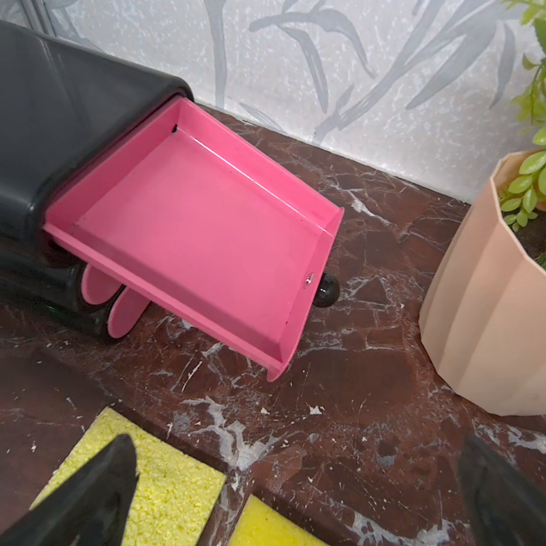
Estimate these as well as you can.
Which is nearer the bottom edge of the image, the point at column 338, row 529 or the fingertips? the point at column 338, row 529
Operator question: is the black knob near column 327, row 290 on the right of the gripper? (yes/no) yes
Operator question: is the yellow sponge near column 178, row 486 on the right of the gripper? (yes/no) no
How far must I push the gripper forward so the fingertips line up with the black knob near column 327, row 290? around 19.1 centimetres
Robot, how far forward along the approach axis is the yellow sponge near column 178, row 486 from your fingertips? around 9.2 centimetres
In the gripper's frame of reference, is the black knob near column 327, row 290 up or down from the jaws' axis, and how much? down: 6.1 centimetres
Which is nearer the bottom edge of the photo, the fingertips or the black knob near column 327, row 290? the fingertips
